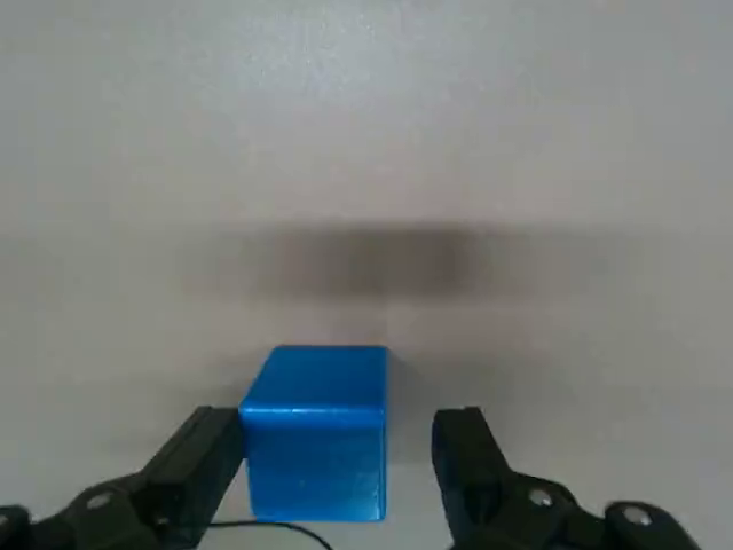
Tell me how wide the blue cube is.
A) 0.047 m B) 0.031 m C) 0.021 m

A

